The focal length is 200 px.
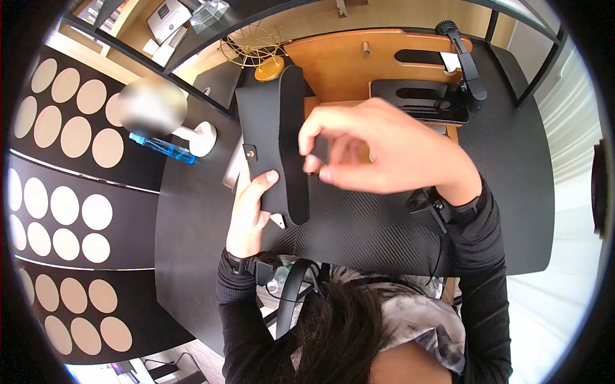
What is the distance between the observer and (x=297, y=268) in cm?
50.9

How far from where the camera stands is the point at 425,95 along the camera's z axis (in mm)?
299

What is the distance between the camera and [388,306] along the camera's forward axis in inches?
7.76

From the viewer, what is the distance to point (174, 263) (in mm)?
484

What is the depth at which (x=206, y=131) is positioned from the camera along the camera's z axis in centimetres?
47.7

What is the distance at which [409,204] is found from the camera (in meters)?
0.187

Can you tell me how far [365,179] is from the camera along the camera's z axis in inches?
5.26

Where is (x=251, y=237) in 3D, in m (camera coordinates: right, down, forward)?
(-0.083, 0.067, 0.263)

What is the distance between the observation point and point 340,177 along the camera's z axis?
0.143 m

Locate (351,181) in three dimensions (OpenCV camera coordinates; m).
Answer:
(0.030, -0.006, 0.139)

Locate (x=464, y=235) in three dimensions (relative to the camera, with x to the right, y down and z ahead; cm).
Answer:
(14.9, 4.4, 14.2)

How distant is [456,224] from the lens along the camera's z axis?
159mm
